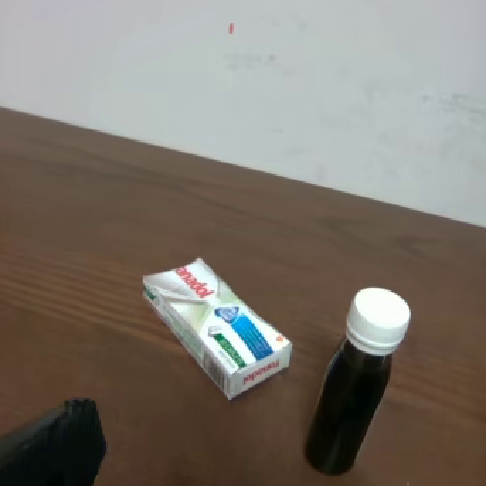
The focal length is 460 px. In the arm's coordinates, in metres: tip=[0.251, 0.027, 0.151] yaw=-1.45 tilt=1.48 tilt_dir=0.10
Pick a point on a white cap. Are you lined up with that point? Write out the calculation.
White cap: at (380, 311)
Going straight down, the gripper lands: below the picture
Gap right in the picture ≈ 0.048 m
Gap up in the picture ≈ 0.112 m
Picture right, in the arm's axes = (cos(yaw), sin(yaw)) = (cos(-1.45), sin(-1.45)) = (0.121, -0.993)
Picture up, in the arm's axes = (-sin(yaw), cos(yaw)) = (0.993, 0.121)
Move = gap right · picture right + gap up · picture up = 0.048 · (0.121, -0.993) + 0.112 · (0.993, 0.121) = (0.117, -0.034) m
Goal = tip + move = (0.251, 0.027) + (0.117, -0.034) = (0.368, -0.007) m
Length of the move = √(0.117² + (-0.034)²) = 0.122 m
Lined up (within 0.02 m)? 0.122 ≥ 0.02, so no
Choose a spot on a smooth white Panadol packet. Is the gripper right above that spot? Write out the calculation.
Smooth white Panadol packet: at (238, 347)
Going straight down, the gripper lands: below the picture
Gap right in the picture ≈ -0.015 m
Gap up in the picture ≈ 0.157 m
Picture right, in the arm's axes = (cos(yaw), sin(yaw)) = (cos(-1.45), sin(-1.45)) = (0.121, -0.993)
Picture up, in the arm's axes = (-sin(yaw), cos(yaw)) = (0.993, 0.121)
Move = gap right · picture right + gap up · picture up = -0.015 · (0.121, -0.993) + 0.157 · (0.993, 0.121) = (0.154, 0.034) m
Goal = tip + move = (0.251, 0.027) + (0.154, 0.034) = (0.405, 0.061) m
Length of the move = √(0.154² + 0.034²) = 0.158 m
Lined up (within 0.02 m)? 0.158 ≥ 0.02, so no
